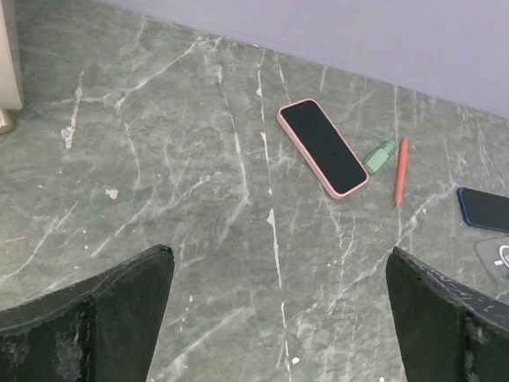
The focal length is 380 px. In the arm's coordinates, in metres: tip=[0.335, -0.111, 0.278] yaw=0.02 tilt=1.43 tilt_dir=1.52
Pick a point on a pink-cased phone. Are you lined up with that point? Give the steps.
Pink-cased phone: at (333, 192)
Where the gripper would land if lowered vertically: (162, 354)
Offset right in the image ≈ 0.180 m
Offset up in the image ≈ 0.217 m
Image right, in the arm's axes = (cos(yaw), sin(yaw)) = (cos(0.02), sin(0.02)) = (1.000, 0.020)
Image up, in the arm's axes = (-sin(yaw), cos(yaw)) = (-0.020, 1.000)
Move = offset right · image right + offset up · image up = 0.180 · (1.000, 0.020) + 0.217 · (-0.020, 1.000) = (0.176, 0.221) m
Goal = tip + move = (0.335, -0.111) + (0.176, 0.221) = (0.511, 0.110) m
Distance to move = √(0.176² + 0.221²) = 0.283 m
Lined up (within 0.02 m)? 0.283 ≥ 0.02, so no
